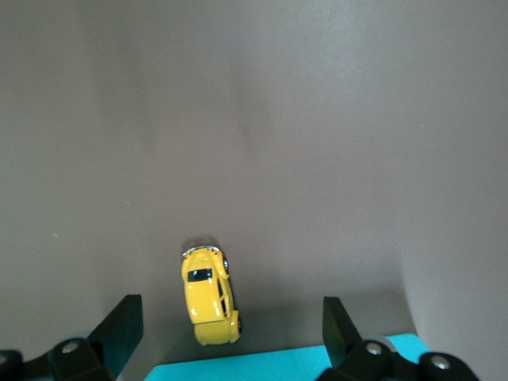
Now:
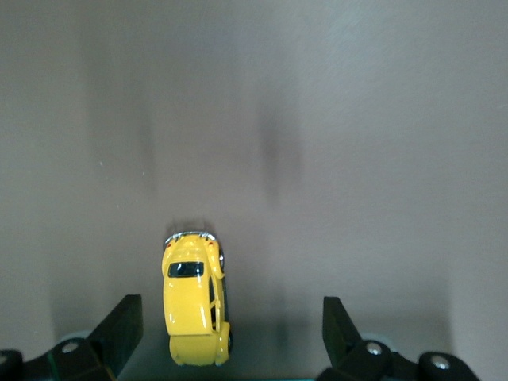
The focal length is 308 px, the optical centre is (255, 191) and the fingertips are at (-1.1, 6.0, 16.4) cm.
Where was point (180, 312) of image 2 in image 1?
[199, 306]
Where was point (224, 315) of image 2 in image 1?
[232, 305]
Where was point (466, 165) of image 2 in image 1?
[403, 172]
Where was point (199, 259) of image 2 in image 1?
[208, 266]
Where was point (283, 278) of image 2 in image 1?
[275, 272]
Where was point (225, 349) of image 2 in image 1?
[236, 330]
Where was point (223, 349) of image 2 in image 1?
[235, 330]
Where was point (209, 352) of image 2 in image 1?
[224, 334]
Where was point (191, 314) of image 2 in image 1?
[207, 307]
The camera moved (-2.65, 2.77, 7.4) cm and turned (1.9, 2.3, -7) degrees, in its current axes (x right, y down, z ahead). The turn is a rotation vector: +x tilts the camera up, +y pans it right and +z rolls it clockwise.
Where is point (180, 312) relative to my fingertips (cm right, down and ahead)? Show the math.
In image 1: (199, 306)
Lens distortion: small
Corrected for the turn = (199, 306) rotated by (-1.9, -2.3, 7) degrees = (171, 310)
Disparity in x = 171 − 180 = -9 px, too small to triangulate
Estimated depth ≈ 21.5 cm
Right of the camera = (x − centre x) × depth ÷ focal length = (180 − 255) × 21.5 ÷ 308 = -5.2 cm
Down from the camera = (y − centre y) × depth ÷ focal length = (312 − 191) × 21.5 ÷ 308 = 8.4 cm
From the fingertips = (right, down, depth) − fingertips = (-5.2, 8.4, 21.5) − (-1.1, 6.0, 16.4) = (-4.1, 2.4, 5.1) cm
Between the fingers? no
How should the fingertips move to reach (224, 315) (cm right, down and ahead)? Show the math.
In image 1: (232, 305)
Lens distortion: small
Corrected for the turn = (232, 305) rotated by (-1.9, -2.3, 7) degrees = (205, 313)
Disparity in x = 205 − 224 = -19 px
Pixels from centre = 205 − 255 = -50 px
Depth = (focal length × move right − pixels from centre × move ahead) ÷ disparity = (308 × (-2.65) − (-50) × 7.4) ÷ (-19) = (-816.2 − (-370)) ÷ (-19) = -446.2 ÷ (-19) = 23.5 cm
Right of the camera = (x − centre x) × depth ÷ focal length = (224 − 255) × 23.5 ÷ 308 = -2.4 cm
Down from the camera = (y − centre y) × depth ÷ focal length = (315 − 191) × 23.5 ÷ 308 = 9.5 cm
From the fingertips = (right, down, depth) − fingertips = (-2.4, 9.5, 23.5) − (-1.1, 6.0, 16.4) = (-1.3, 3.5, 7.1) cm
Between the fingers? no
